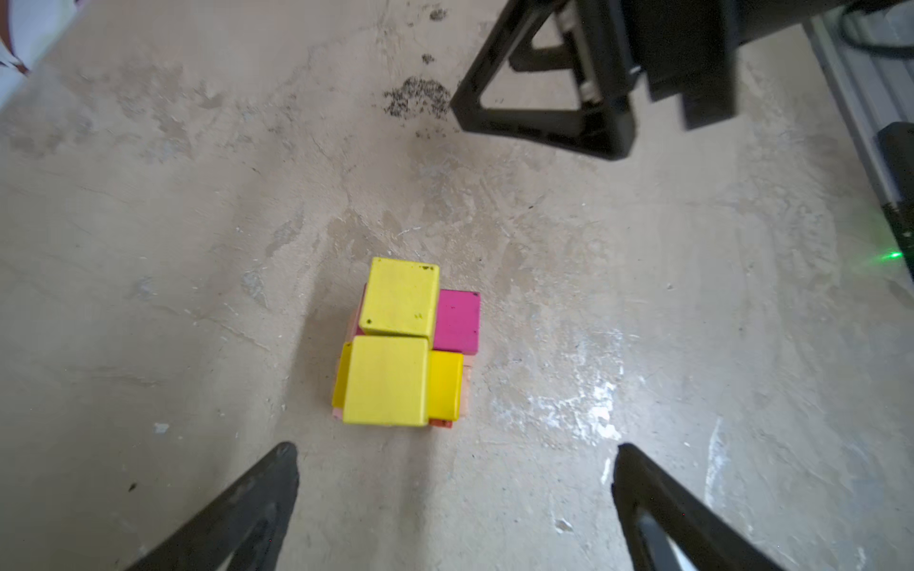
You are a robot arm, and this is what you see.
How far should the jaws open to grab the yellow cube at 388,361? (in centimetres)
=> 3 cm
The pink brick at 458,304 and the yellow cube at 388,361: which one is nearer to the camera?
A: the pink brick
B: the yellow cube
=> B
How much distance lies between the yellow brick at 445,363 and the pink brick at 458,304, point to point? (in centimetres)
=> 3 cm
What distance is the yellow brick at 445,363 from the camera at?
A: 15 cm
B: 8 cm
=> A
